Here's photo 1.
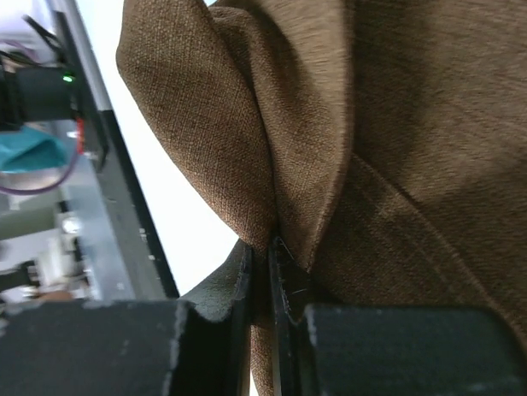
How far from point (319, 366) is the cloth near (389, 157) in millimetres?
93 mm
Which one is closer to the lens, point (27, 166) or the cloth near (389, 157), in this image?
the cloth near (389, 157)
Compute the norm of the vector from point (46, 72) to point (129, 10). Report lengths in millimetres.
335 mm
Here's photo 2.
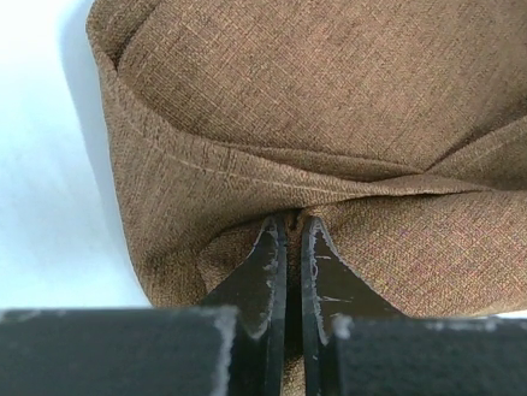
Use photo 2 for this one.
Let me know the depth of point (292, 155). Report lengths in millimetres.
154 mm
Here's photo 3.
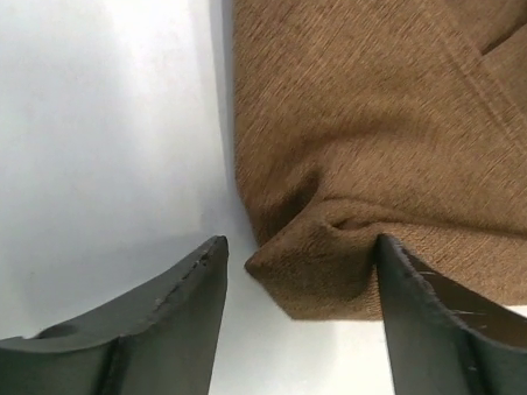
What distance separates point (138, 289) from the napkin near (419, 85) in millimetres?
132 mm
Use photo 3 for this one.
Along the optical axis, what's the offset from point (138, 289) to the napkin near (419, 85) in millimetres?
73 mm
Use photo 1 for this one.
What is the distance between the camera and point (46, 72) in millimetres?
388 mm
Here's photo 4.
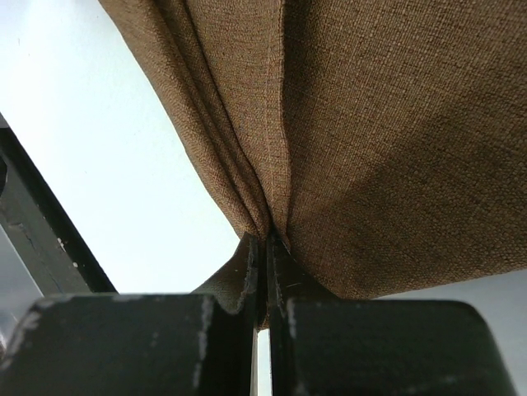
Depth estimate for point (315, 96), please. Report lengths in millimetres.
128 mm
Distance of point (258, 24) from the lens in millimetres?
128 mm
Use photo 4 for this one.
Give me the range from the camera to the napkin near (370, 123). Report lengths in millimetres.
119 mm
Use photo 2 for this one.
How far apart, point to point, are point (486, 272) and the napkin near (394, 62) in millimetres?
81 mm
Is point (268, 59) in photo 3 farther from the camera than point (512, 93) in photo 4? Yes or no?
yes
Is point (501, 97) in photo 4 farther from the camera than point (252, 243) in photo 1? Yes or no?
no
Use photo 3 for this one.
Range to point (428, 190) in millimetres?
179 mm
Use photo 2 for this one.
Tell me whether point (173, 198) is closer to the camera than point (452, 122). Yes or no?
yes
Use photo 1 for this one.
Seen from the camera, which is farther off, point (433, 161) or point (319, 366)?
point (433, 161)
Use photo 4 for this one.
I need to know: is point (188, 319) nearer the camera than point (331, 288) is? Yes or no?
yes
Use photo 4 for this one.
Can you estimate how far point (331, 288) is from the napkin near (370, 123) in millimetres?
74 mm
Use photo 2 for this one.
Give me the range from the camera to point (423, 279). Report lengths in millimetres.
153 mm
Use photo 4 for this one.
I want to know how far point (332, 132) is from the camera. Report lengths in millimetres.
128 mm
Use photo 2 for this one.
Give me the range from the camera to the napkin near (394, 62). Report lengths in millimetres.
166 mm
